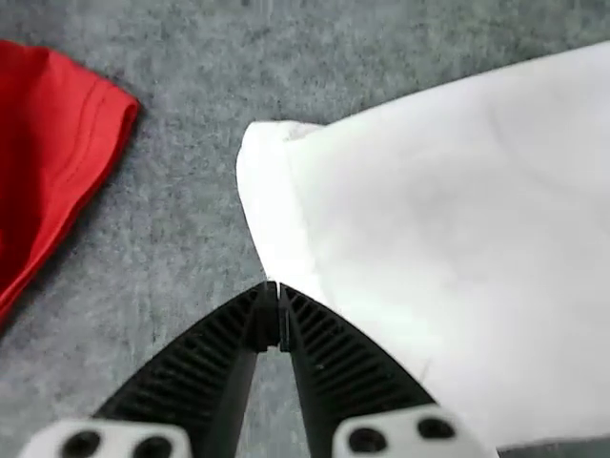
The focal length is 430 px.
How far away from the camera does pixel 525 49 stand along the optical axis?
0.16 meters

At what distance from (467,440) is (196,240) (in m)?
0.13

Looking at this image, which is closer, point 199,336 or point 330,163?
point 199,336

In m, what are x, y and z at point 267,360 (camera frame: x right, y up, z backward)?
(-0.011, -0.057, -0.183)

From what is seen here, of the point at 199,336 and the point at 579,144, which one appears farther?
the point at 579,144

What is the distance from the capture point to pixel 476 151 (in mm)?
166

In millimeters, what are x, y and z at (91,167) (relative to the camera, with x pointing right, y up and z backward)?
(-79, 22, -171)

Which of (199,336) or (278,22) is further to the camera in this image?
(278,22)

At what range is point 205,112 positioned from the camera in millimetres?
175

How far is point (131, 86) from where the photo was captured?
176 millimetres

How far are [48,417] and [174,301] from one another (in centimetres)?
8.0

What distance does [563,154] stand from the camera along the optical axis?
6.46 inches

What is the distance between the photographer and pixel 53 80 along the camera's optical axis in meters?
0.17

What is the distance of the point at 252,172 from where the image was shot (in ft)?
0.57

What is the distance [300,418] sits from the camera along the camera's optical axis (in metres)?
0.18

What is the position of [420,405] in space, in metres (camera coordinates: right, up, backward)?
(0.023, -0.033, -0.080)

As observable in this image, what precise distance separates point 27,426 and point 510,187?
22.9cm

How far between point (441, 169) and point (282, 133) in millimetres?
63

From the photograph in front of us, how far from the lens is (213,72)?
0.17 metres

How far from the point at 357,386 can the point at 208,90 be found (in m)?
0.13

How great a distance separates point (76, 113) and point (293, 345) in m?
0.13
